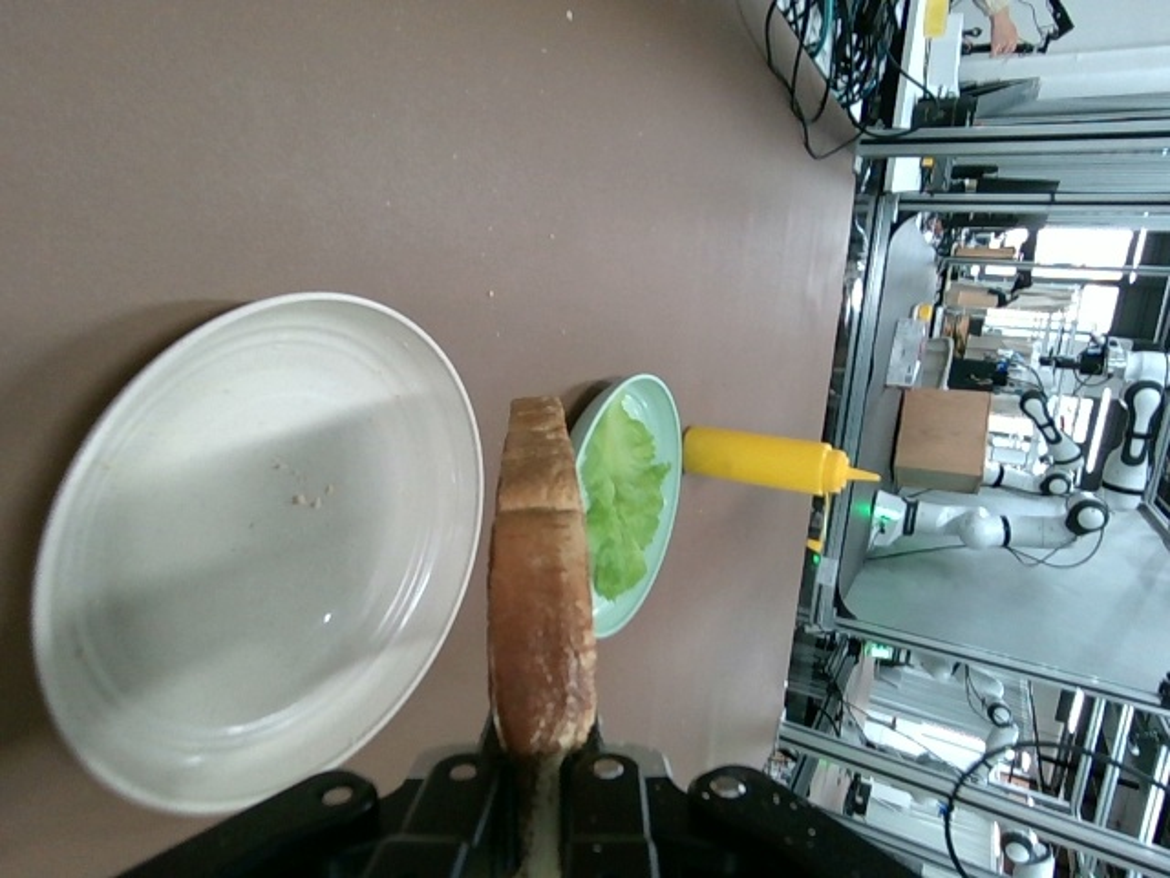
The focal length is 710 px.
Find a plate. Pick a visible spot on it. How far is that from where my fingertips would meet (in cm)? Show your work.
Where the fingertips would meet: at (546, 714), depth ~ 16.4 cm
Plate: at (222, 551), depth ~ 26.1 cm
Forward = object depth - fingertip depth = 26.1 - 16.4 = 9.7 cm
Right of the fingertips ~ -12.7 cm
Down from the fingertips ~ -2.3 cm
Distance = sqrt(forward**2 + right**2 + down**2) = sqrt(9.7**2 + (-12.7)**2 + (-2.3)**2) = 16.1 cm
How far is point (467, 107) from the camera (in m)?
0.352
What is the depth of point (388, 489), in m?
0.331
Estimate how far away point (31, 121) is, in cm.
19.7
